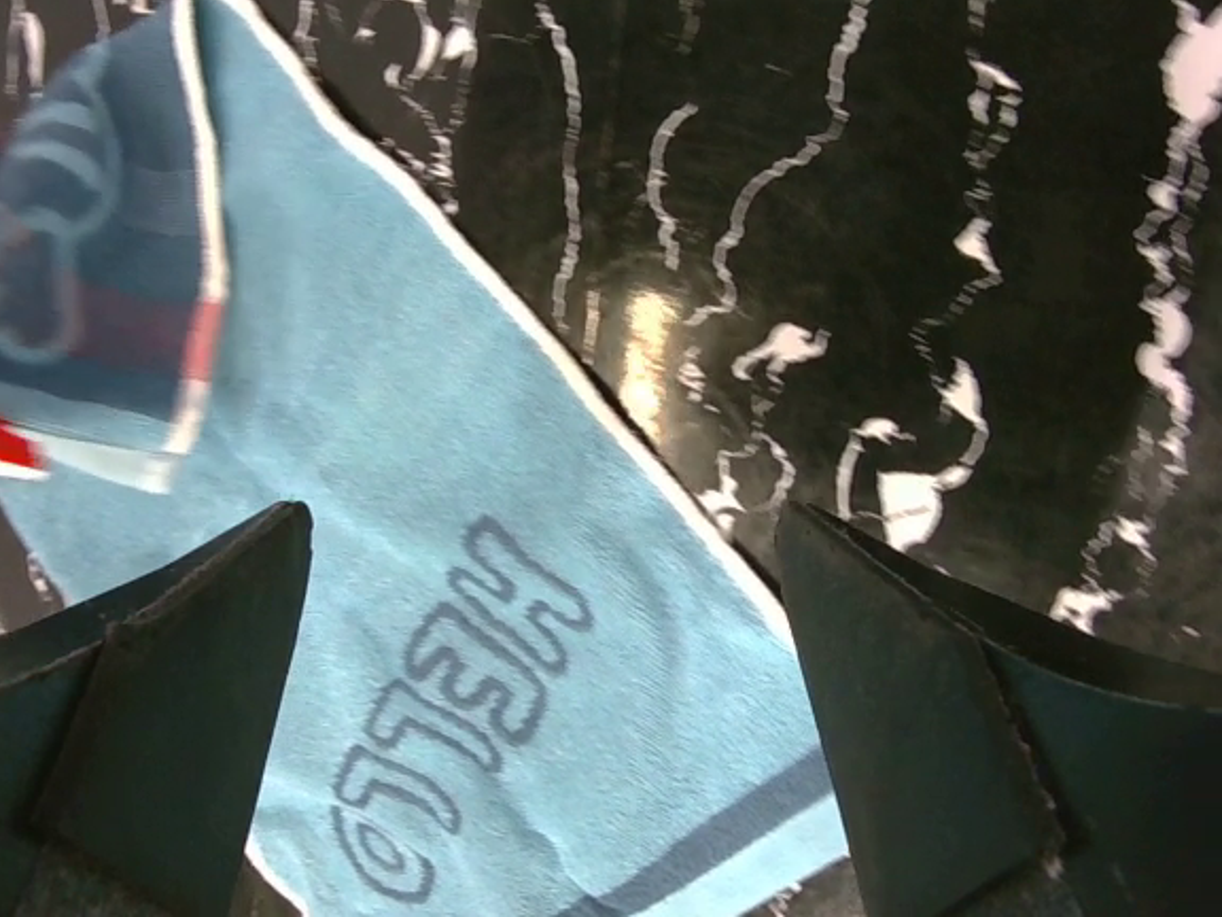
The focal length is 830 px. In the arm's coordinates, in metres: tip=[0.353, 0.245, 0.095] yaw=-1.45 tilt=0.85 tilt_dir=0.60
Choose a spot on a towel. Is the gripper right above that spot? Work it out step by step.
Towel: pixel (546, 716)
Where the gripper would land: (692, 450)
Offset right in the picture: about -0.048 m
Offset up in the picture: about -0.089 m
Picture right, in the arm's axes = (cos(yaw), sin(yaw)) = (cos(-1.45), sin(-1.45)) = (0.121, -0.993)
Picture up, in the arm's axes = (-sin(yaw), cos(yaw)) = (0.993, 0.121)
Move = offset right * picture right + offset up * picture up = -0.048 * (0.121, -0.993) + (-0.089) * (0.993, 0.121) = (-0.094, 0.037) m
Target = tip + move = (0.353, 0.245) + (-0.094, 0.037) = (0.259, 0.282) m
Distance to move = sqrt((-0.094)^2 + 0.037^2) = 0.101 m
Lined up (within 0.02 m)? 0.101 >= 0.02, so no
